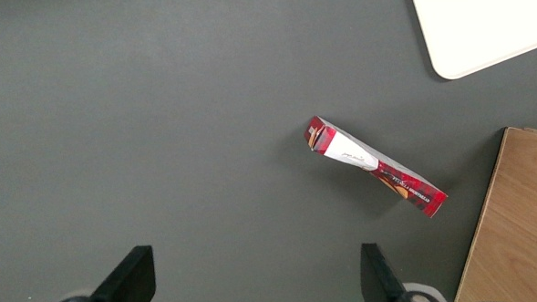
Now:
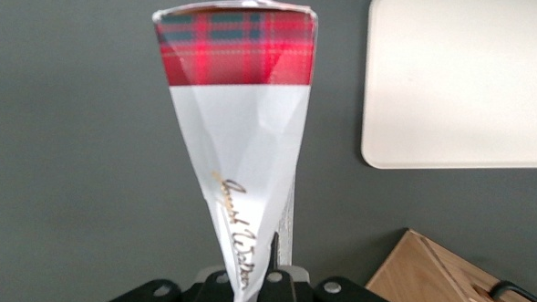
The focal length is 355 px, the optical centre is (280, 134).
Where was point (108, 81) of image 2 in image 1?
[193, 93]
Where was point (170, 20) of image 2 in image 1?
moved
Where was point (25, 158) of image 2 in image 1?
[146, 186]
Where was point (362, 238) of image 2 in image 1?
[464, 152]
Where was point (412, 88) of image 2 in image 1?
out of view
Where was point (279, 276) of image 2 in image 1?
on the gripper
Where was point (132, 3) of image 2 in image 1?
[191, 18]
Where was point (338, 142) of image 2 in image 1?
[409, 69]
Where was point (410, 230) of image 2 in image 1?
[508, 127]
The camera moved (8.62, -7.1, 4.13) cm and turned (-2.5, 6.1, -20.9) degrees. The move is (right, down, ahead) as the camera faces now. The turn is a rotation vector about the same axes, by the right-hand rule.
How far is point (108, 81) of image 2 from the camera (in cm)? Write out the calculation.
Match in image 1: (193, 93)
Lens distortion: small
Corrected for the turn = (193, 93) rotated by (2.5, -6.1, 20.9) degrees = (176, 40)
Shift in x = 176 - 108 = 68 px
Pixels from centre = 176 - 280 = -104 px
Depth = (focal length * move right - pixels from centre * move ahead) / shift = (355 * 8.62 - (-104) * 4.13) / 68 = (3060.1 - (-429.52)) / 68 = 3489.62 / 68 = 51.3 cm
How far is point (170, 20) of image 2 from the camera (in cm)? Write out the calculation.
Match in image 1: it moved, so can't triangulate
Depth by eye: about 9.4 cm
